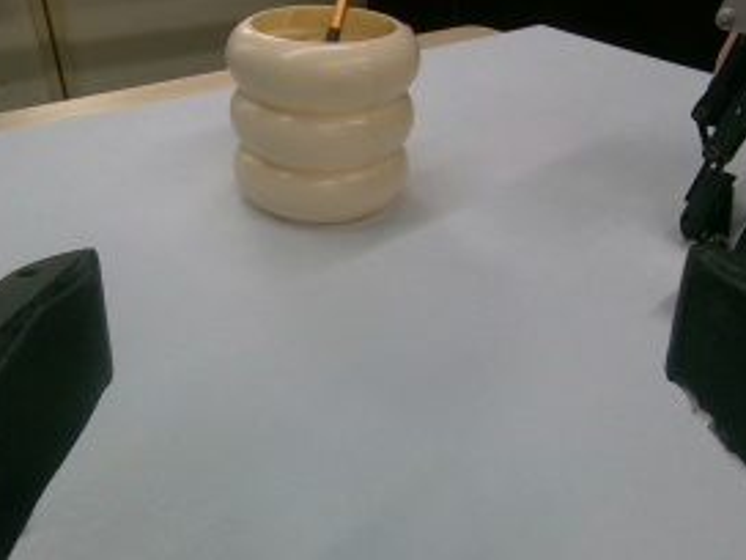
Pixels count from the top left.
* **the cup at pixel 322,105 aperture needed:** 0.097 m.
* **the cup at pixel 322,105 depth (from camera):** 0.288 m.
